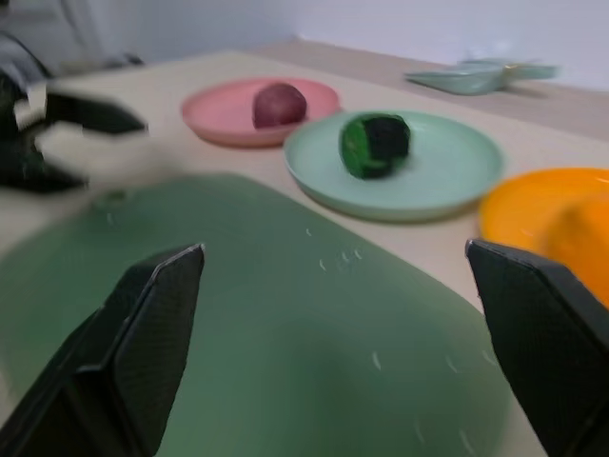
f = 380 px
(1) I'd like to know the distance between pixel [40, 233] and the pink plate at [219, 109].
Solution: Approximately 28.1 centimeters
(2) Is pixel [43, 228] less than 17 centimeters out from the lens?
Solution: No
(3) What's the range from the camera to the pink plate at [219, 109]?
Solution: Approximately 49.8 centimeters
